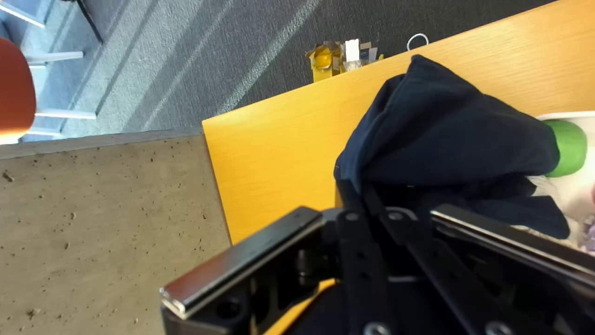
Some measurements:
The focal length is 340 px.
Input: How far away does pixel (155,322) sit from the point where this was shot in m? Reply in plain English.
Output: In this image, the depth of pixel (155,322) is roughly 0.077m.
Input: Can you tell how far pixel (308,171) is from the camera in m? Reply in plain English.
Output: The distance from the camera to pixel (308,171) is 0.688m.
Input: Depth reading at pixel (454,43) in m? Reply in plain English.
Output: Pixel (454,43) appears at a camera distance of 0.536m.
